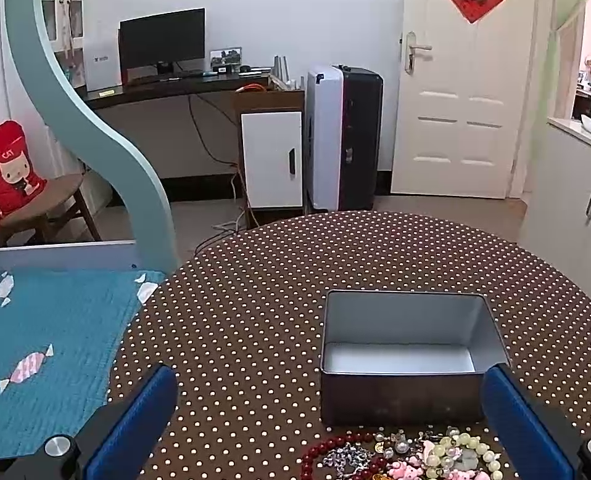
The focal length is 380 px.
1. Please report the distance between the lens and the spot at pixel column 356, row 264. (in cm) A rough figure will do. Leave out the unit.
48
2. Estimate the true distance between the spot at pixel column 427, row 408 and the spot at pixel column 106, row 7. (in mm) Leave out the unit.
2482
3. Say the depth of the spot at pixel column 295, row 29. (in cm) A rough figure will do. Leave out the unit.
194
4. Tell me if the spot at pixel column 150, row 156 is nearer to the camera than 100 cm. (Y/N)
N
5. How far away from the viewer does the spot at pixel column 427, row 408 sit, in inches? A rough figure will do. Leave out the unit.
10
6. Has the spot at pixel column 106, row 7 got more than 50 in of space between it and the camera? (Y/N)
Y
